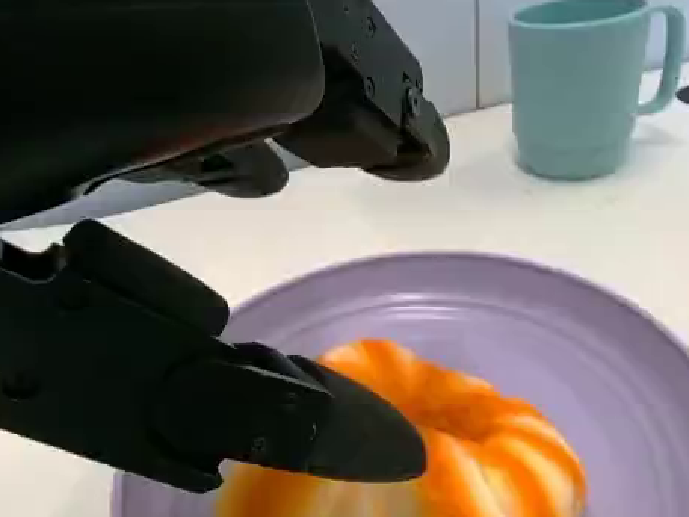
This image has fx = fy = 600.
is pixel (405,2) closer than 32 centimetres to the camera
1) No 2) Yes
1) No
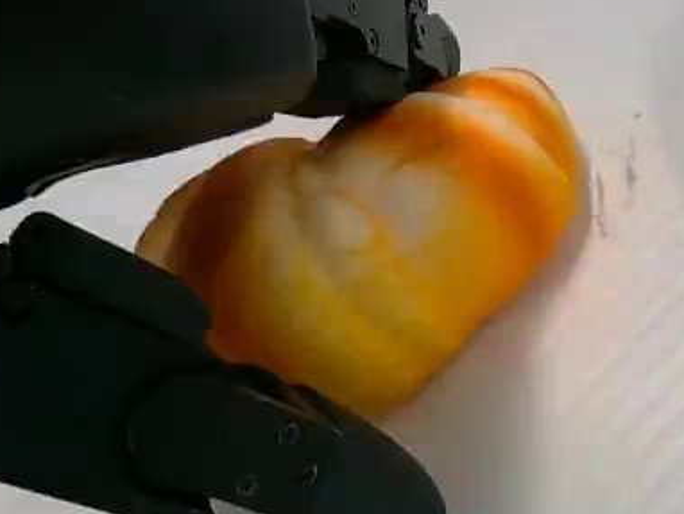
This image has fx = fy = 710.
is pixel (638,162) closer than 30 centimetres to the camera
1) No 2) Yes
2) Yes
